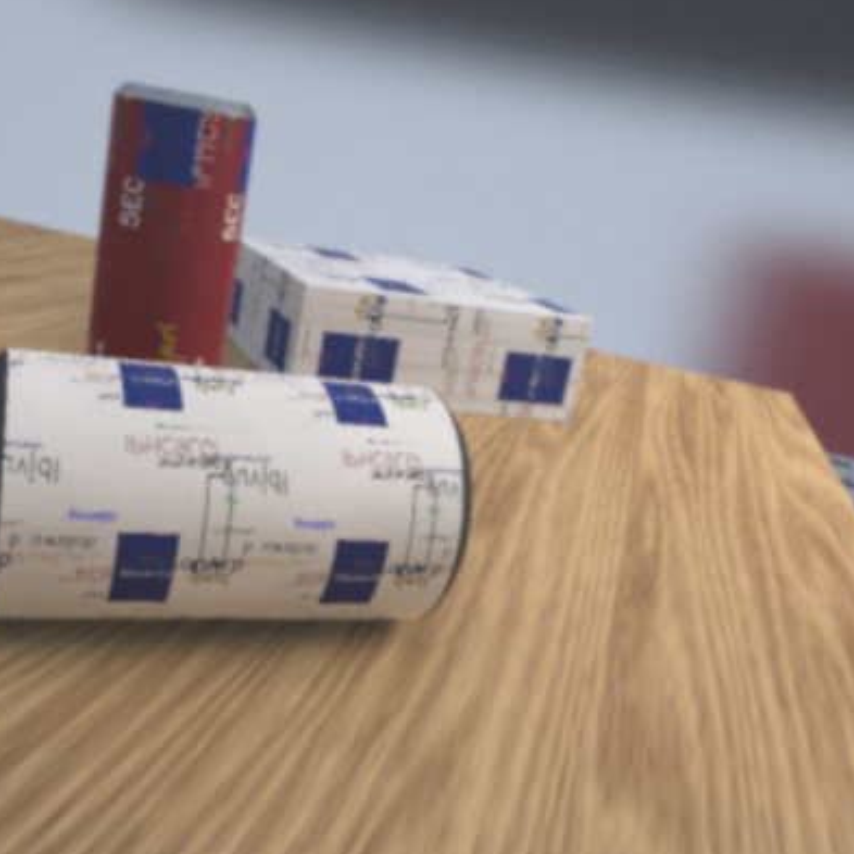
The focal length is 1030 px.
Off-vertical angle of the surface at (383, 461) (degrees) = 39
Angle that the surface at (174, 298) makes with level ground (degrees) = 90
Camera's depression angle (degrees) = 15
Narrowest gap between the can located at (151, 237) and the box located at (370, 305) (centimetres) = 8.0
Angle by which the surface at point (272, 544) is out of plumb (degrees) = 0
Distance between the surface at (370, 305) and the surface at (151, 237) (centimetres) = 16.0
